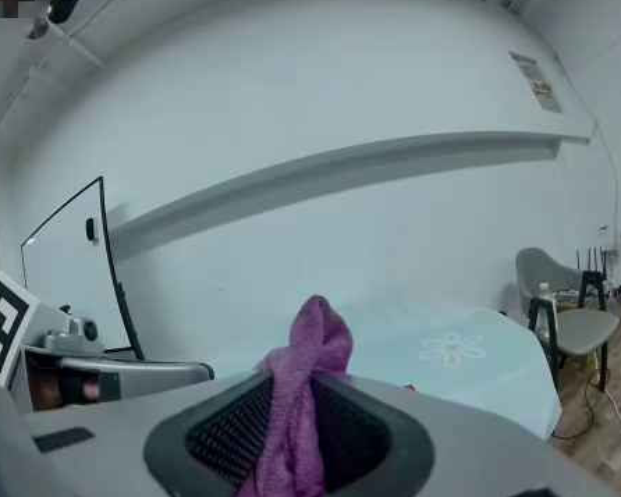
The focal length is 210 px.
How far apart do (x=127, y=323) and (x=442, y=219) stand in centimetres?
164.6

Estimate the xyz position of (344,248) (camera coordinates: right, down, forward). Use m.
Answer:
(0.169, 0.000, 1.033)

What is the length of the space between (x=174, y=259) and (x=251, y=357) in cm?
73.8

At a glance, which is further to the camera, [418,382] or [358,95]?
[358,95]

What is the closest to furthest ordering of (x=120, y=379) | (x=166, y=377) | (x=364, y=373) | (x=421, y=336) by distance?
(x=120, y=379) < (x=166, y=377) < (x=364, y=373) < (x=421, y=336)

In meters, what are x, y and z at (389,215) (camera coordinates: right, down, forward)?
(0.401, -0.172, 1.041)

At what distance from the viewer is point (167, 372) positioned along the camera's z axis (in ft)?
0.358

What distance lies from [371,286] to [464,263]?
22.24 inches

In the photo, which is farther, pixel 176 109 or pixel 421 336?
pixel 176 109

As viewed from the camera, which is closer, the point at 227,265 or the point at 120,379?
the point at 120,379

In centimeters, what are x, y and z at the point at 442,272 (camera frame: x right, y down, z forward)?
(70.9, 11.9, 103.4)

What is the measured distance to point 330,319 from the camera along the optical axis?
115 millimetres

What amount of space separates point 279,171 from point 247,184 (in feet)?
0.561

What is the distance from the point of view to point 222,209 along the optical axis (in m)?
1.034

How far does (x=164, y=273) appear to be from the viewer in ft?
3.351

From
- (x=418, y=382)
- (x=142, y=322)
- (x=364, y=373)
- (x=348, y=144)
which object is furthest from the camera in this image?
(x=142, y=322)

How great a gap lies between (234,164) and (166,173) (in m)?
0.372

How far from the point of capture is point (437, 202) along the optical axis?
104.7cm

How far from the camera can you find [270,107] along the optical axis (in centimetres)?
91.1

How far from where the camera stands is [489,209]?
104.8cm

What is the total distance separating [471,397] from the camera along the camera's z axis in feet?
0.830

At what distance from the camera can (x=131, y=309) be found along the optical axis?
3.317 ft

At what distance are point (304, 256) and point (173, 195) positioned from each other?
2.347ft
